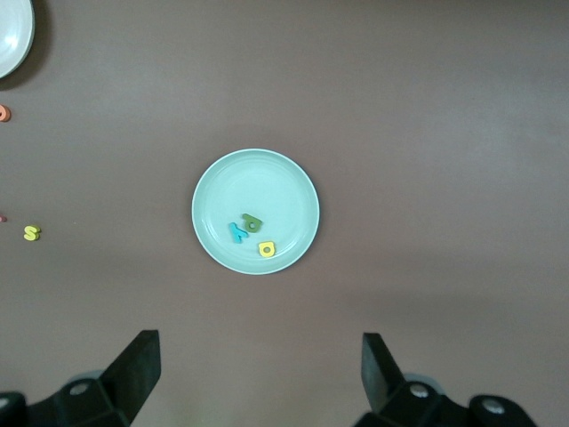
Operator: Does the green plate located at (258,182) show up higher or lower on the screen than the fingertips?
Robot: higher
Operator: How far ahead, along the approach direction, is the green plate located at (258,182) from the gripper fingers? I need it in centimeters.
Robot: 38.9 centimeters
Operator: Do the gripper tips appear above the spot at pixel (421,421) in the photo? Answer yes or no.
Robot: yes
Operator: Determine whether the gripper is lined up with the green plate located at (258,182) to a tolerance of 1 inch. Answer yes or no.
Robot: no
